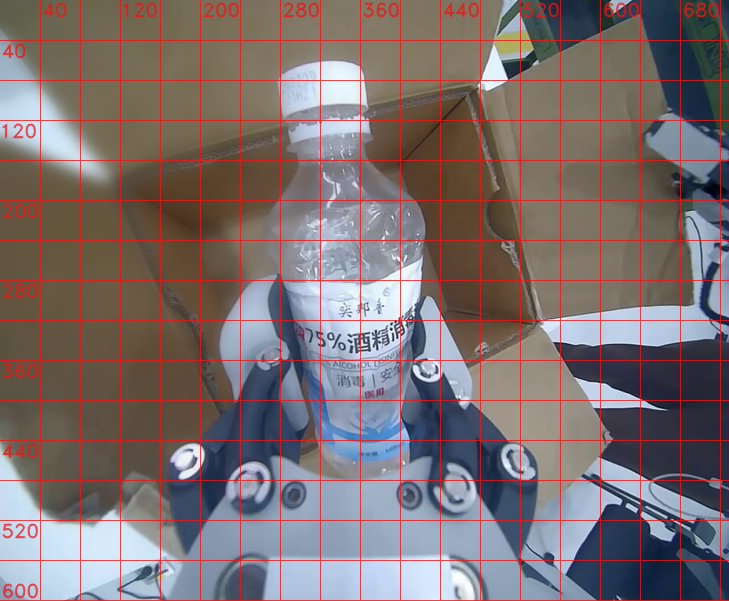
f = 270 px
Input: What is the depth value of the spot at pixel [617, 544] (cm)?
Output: About 80.7 cm
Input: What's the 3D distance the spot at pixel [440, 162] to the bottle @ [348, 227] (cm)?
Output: About 28.6 cm
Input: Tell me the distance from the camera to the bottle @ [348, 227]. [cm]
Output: About 9.4 cm
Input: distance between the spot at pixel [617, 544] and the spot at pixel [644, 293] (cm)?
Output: About 122.1 cm
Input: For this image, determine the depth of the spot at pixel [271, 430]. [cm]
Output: About 7.7 cm
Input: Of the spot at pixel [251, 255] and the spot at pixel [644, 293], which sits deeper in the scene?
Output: The spot at pixel [251, 255]
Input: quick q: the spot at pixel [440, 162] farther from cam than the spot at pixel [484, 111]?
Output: Yes
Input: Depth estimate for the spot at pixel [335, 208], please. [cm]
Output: About 9.3 cm
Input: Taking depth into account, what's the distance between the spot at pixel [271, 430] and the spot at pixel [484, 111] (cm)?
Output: About 32.1 cm
